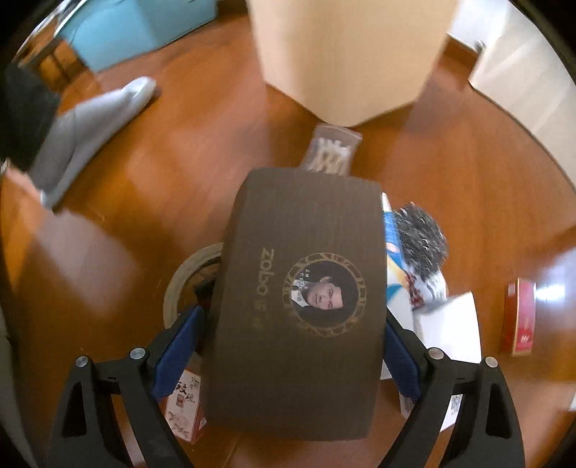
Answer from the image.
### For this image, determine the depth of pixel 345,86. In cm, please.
It's roughly 16.9 cm from the lens.

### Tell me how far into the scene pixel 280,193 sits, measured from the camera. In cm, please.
Depth: 11.4 cm.

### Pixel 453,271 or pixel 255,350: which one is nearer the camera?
I'd say pixel 255,350.

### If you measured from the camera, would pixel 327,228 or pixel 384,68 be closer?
The closer one is pixel 327,228.

